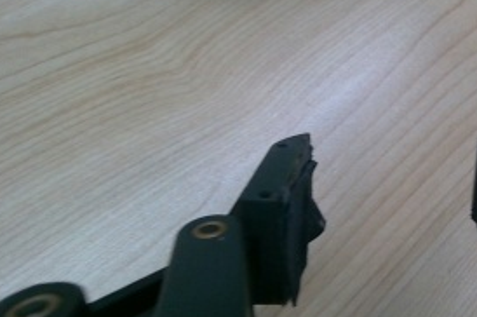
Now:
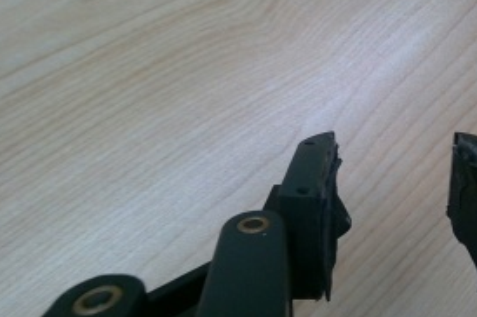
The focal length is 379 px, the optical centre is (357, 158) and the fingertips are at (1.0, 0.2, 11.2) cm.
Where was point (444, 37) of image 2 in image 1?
[377, 85]
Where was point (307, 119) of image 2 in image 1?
[227, 173]
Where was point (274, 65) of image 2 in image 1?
[193, 116]
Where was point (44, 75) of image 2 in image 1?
out of view
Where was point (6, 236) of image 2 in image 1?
out of view
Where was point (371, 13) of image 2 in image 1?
[301, 60]
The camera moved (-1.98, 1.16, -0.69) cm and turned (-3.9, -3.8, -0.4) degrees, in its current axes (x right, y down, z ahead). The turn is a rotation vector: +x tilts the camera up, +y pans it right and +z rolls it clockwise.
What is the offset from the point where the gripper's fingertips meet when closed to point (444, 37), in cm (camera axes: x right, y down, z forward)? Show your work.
Match in image 1: (377, 85)
Lens distortion: small
Corrected for the turn = (377, 85) rotated by (3.9, 3.8, 0.4) degrees = (403, 58)
Shift in x = 403 - 444 = -41 px
Pixels from centre = 403 - 357 = 46 px
Depth = (focal length * move right - pixels from centre * move ahead) / shift = (379 * (-1.98) - 46 * (-0.69)) / (-41) = (-750.42 - (-31.74)) / (-41) = -718.68 / (-41) = 17.5 cm
Right of the camera = (x - centre x) * depth / focal length = (444 - 357) * 17.5 / 379 = 4.0 cm
Down from the camera = (y - centre y) * depth / focal length = (37 - 158) * 17.5 / 379 = -5.6 cm
From the fingertips = (right, down, depth) - fingertips = (4.0, -5.6, 17.5) - (1.0, 0.2, 11.2) = (3.0, -5.8, 6.3) cm
Would the fingertips close on that exact spot? no
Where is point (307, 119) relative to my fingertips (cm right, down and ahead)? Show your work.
Match in image 1: (227, 173)
Lens distortion: small
Corrected for the turn = (227, 173) rotated by (3.9, 3.8, 0.4) degrees = (255, 146)
Shift in x = 255 - 307 = -52 px
Pixels from centre = 255 - 357 = -102 px
Depth = (focal length * move right - pixels from centre * move ahead) / shift = (379 * (-1.98) - (-102) * (-0.69)) / (-52) = (-750.42 - 70.38) / (-52) = -820.8 / (-52) = 15.8 cm
Right of the camera = (x - centre x) * depth / focal length = (307 - 357) * 15.8 / 379 = -2.1 cm
Down from the camera = (y - centre y) * depth / focal length = (119 - 158) * 15.8 / 379 = -1.6 cm
From the fingertips = (right, down, depth) - fingertips = (-2.1, -1.6, 15.8) - (1.0, 0.2, 11.2) = (-3.1, -1.8, 4.6) cm
Would the fingertips close on that exact spot? no
